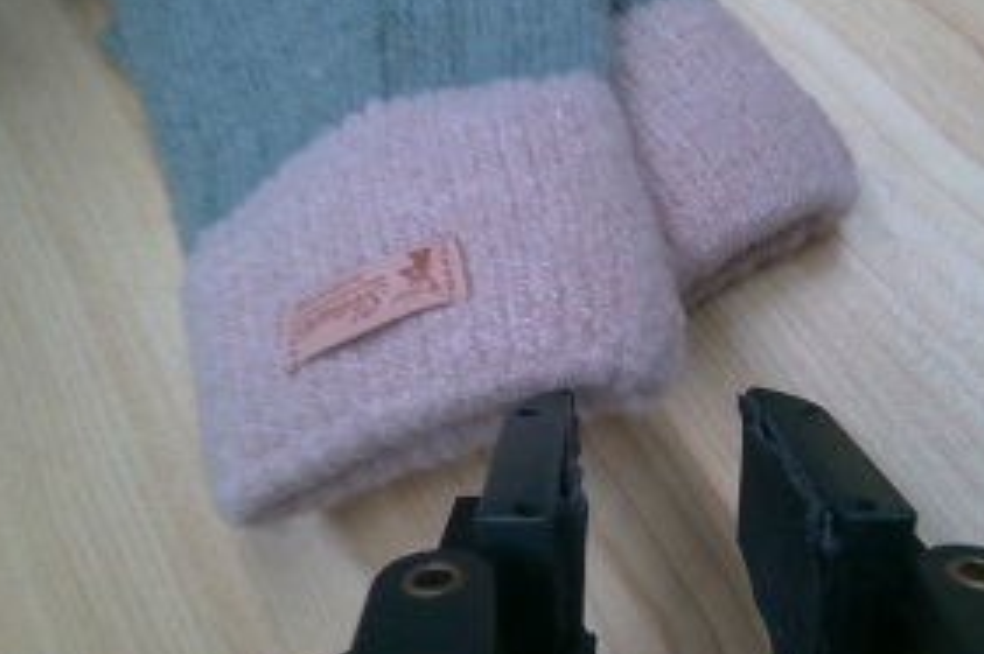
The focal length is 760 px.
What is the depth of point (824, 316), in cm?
13.1
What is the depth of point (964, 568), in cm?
6.9
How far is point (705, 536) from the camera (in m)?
0.124
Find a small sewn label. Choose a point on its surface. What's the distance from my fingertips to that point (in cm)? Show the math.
Where the fingertips would meet: at (654, 442), depth ≈ 11.2 cm
Small sewn label: at (411, 285), depth ≈ 12.1 cm
Forward = object depth - fingertip depth = 12.1 - 11.2 = 0.9 cm
Right of the fingertips ≈ -3.8 cm
Down from the fingertips ≈ -2.5 cm
Total distance = √(forward² + right² + down²) = √(0.9² + (-3.8)² + (-2.5)²) = 4.6 cm
